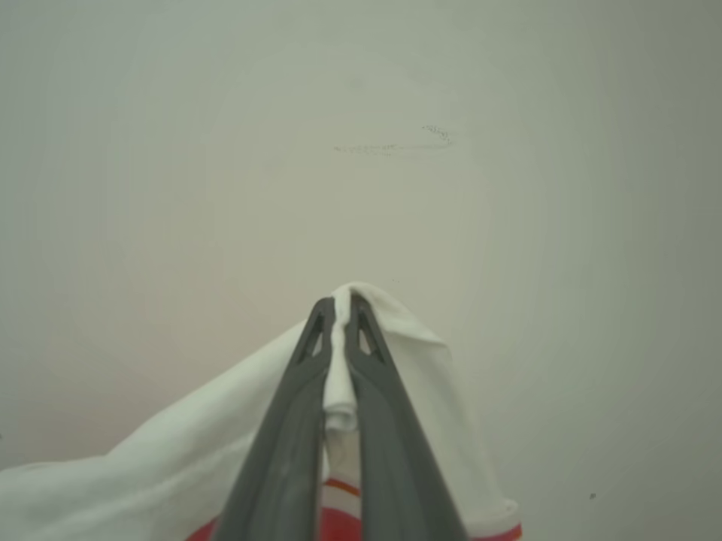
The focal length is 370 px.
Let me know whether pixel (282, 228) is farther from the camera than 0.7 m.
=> No
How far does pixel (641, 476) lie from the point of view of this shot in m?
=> Approximately 0.328 m
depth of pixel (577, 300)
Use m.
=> Approximately 0.323 m
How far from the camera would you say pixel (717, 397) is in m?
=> Approximately 0.324 m
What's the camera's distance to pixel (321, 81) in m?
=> Approximately 0.317 m
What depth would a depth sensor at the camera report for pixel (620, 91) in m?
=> Approximately 0.302 m
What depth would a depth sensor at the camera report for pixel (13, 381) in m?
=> Approximately 0.333 m
